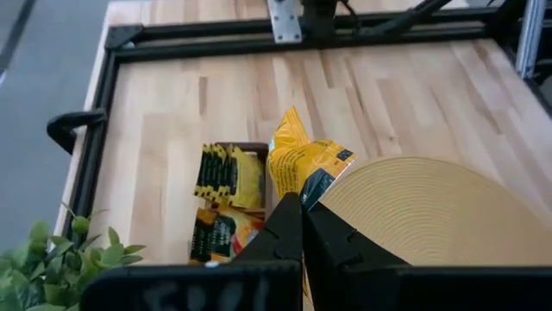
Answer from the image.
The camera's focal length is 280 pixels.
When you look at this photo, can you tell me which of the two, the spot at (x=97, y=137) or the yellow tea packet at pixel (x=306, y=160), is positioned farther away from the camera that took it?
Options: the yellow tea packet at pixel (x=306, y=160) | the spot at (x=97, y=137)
the spot at (x=97, y=137)
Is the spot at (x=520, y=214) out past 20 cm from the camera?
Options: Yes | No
Yes
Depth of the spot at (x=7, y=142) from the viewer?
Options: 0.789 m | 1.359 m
1.359 m
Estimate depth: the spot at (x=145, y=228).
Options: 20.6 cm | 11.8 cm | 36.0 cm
36.0 cm
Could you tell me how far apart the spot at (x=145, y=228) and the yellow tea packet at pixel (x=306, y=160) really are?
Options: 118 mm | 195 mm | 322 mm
322 mm
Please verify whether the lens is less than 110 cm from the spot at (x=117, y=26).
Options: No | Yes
Yes
